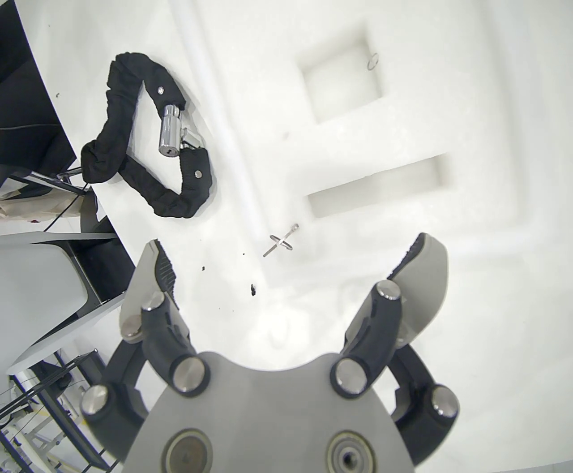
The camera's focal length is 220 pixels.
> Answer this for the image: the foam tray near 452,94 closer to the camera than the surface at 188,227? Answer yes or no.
yes
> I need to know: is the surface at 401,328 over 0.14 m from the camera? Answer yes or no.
no
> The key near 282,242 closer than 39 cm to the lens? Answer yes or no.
yes
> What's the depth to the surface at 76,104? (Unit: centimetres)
28.5 cm
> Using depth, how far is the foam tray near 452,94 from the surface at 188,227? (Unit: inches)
11.1 in
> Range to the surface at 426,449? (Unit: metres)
0.054 m
